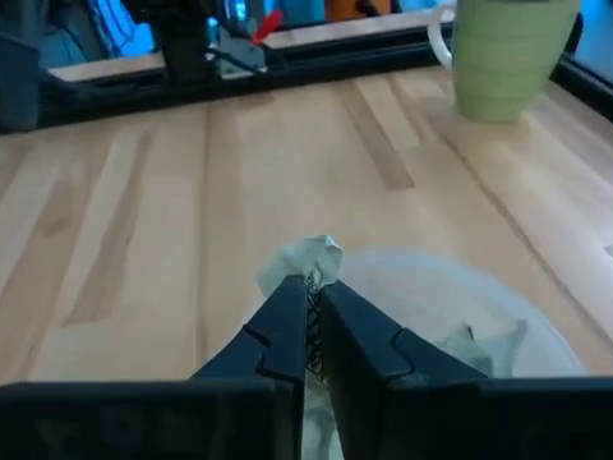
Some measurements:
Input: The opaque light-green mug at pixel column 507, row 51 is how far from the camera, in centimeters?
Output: ~32.8 cm
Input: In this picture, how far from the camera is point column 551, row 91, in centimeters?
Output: ~41.3 cm
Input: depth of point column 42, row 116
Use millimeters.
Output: ~441 mm
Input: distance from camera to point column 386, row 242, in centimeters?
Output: ~28.3 cm
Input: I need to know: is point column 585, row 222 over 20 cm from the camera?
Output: Yep
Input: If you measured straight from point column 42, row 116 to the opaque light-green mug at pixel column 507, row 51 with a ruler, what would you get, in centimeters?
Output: ~46.2 cm
